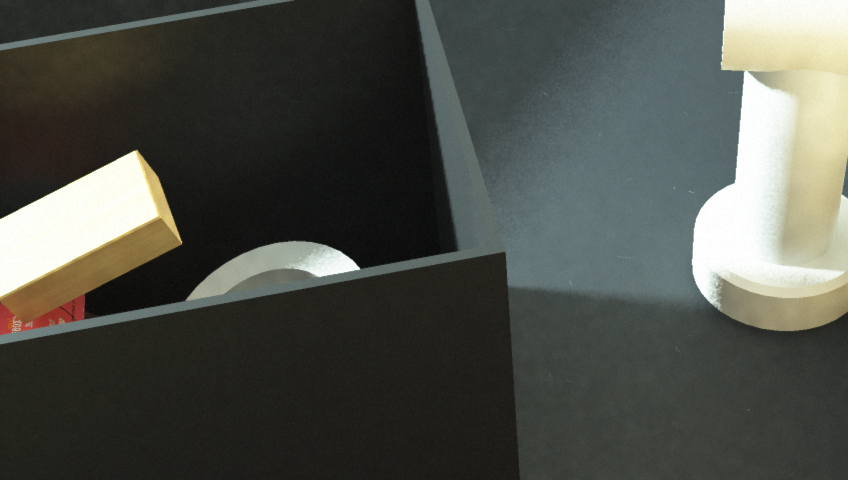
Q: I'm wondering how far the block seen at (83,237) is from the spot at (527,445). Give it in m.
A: about 0.267 meters
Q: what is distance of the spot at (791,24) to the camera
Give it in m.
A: about 0.719 meters
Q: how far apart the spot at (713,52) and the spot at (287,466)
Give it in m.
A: about 0.498 meters
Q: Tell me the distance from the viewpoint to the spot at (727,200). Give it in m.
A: about 0.882 meters
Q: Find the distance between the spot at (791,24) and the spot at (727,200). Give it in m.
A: about 0.181 meters
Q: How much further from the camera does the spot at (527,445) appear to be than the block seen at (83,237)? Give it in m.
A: about 0.121 meters
